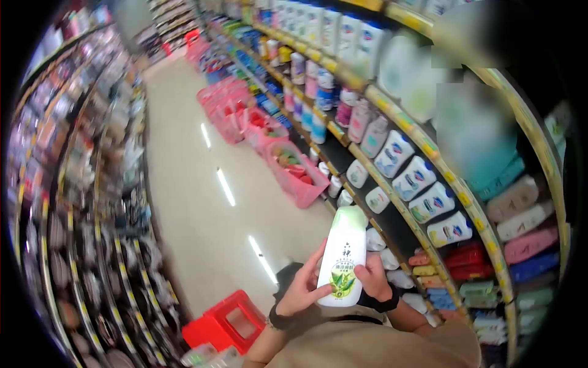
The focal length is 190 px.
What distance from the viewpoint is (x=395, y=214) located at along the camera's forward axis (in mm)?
868

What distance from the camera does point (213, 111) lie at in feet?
4.98

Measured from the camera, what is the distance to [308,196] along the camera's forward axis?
1303 millimetres

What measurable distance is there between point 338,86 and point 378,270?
0.67 m

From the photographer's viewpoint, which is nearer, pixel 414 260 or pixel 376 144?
pixel 376 144

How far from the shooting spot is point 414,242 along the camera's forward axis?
32.06 inches

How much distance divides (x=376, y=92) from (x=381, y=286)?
1.648 ft

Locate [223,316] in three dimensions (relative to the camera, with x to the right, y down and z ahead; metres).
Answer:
(-0.358, 0.707, 0.738)

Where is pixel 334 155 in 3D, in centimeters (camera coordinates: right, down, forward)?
(24.1, -14.0, 103.8)

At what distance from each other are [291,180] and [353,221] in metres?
0.97

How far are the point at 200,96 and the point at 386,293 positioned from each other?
79.85 inches

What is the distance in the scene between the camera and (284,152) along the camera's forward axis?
127.7 centimetres

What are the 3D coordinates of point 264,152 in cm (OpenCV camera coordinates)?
(-20.5, -20.7, 139.4)

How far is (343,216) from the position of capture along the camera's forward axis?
25.7 centimetres

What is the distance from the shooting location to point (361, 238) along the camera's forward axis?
9.81 inches

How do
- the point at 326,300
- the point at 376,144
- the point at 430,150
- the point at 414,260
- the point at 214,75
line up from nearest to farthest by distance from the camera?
the point at 326,300, the point at 430,150, the point at 376,144, the point at 414,260, the point at 214,75

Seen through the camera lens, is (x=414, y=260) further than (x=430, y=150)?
Yes

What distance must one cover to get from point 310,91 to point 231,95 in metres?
1.04

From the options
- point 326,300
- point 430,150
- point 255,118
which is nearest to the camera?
point 326,300

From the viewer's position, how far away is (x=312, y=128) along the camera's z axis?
1.08 m

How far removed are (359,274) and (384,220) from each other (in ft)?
2.52

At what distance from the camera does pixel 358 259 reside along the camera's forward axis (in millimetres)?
247

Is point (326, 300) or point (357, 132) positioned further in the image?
point (357, 132)
